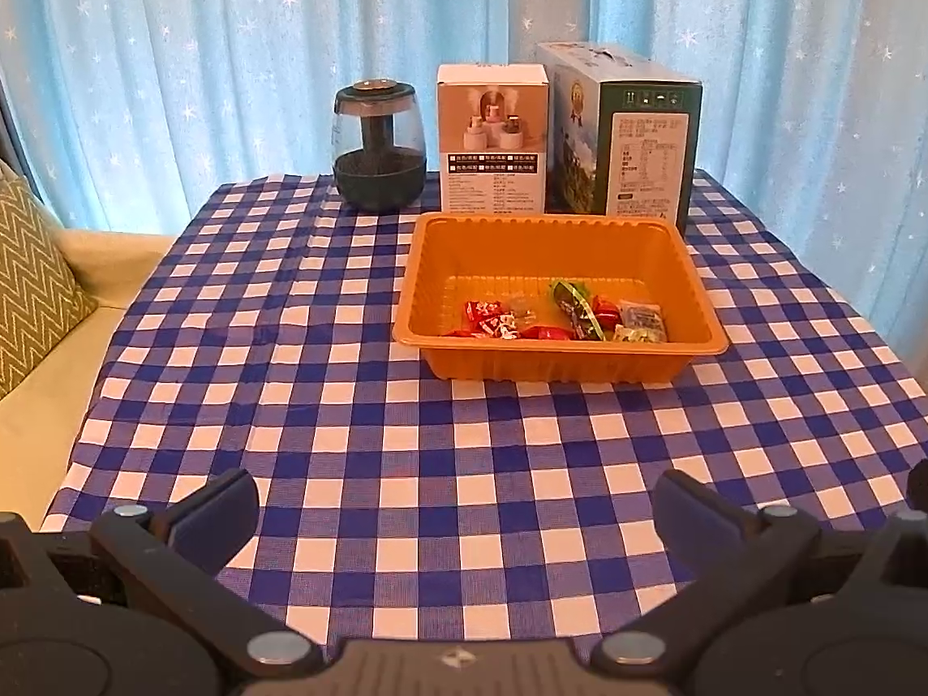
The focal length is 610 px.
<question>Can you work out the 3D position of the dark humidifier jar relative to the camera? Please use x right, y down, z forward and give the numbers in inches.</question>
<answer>(-4.0, -8.8, 30.7)</answer>
